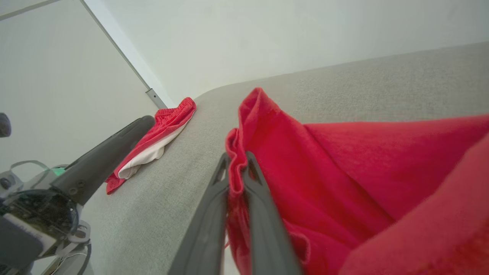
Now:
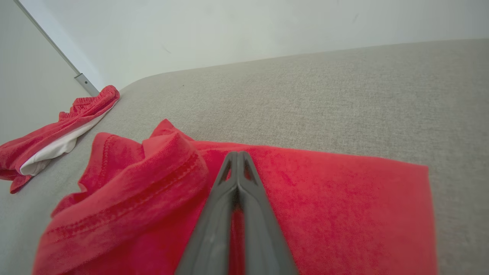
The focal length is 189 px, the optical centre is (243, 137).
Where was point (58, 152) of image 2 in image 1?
[150, 158]
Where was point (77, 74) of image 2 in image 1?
[147, 89]
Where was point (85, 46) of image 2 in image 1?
[156, 64]
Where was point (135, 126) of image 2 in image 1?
[224, 135]
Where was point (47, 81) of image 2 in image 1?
[124, 95]
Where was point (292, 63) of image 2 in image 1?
[392, 64]
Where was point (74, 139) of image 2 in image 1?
[162, 147]
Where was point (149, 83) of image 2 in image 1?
[221, 93]
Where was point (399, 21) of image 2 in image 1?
out of view
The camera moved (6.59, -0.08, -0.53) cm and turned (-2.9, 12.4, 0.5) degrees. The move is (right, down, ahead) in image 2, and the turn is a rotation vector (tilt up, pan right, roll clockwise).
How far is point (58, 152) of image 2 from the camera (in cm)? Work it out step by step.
Match in image 1: (150, 158)
Lens distortion: too large to triangulate
Depth by eye ≈ 28.2 cm
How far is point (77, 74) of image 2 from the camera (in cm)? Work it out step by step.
Match in image 1: (147, 89)
Lens distortion: too large to triangulate
Depth by eye ≈ 84.8 cm
